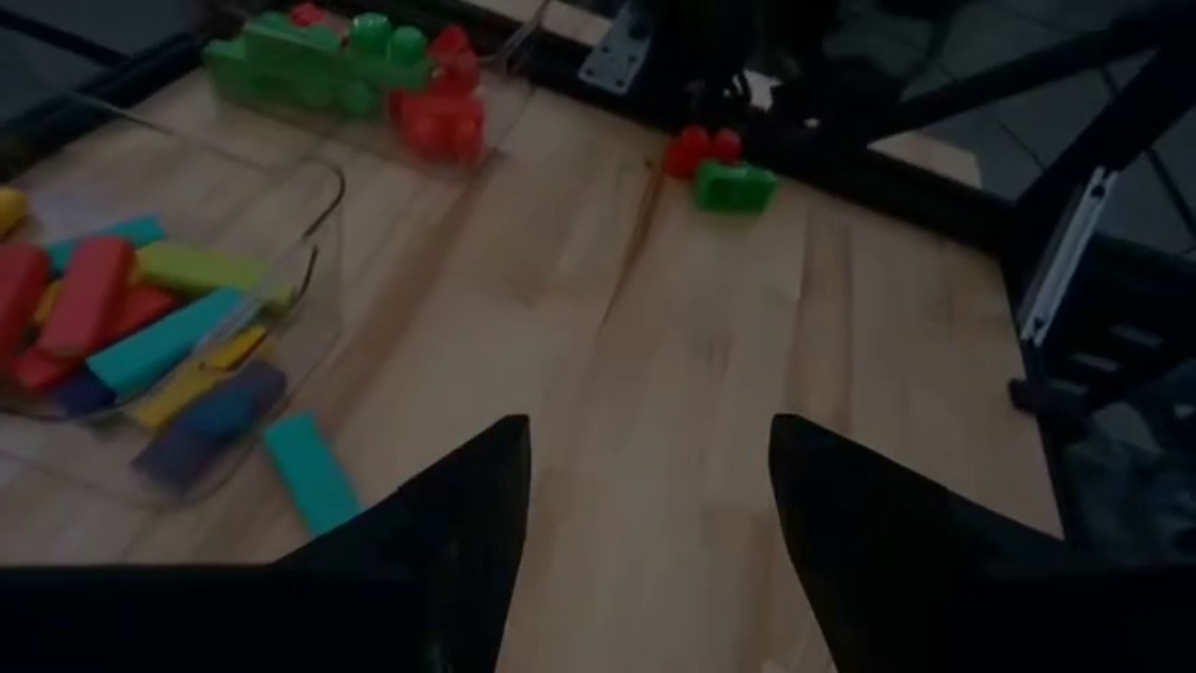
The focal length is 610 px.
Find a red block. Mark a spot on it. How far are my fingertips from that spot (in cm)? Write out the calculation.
Where the fingertips would meet: pixel (658, 448), depth ~ 11.0 cm
Red block: pixel (81, 318), depth ~ 30.4 cm
Forward = object depth - fingertip depth = 30.4 - 11.0 = 19.4 cm
Right of the fingertips ~ -27.5 cm
Down from the fingertips ~ -3.1 cm
Distance = sqrt(forward**2 + right**2 + down**2) = sqrt(19.4**2 + (-27.5)**2 + (-3.1)**2) = 33.8 cm
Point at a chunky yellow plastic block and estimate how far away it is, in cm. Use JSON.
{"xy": [189, 270], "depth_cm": 34.1}
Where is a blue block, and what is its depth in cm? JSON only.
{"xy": [313, 475], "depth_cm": 30.1}
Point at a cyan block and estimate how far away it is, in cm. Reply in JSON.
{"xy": [131, 363], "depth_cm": 29.4}
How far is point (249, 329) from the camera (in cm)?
33.7
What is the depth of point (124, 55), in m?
0.46
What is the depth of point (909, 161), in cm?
61.2
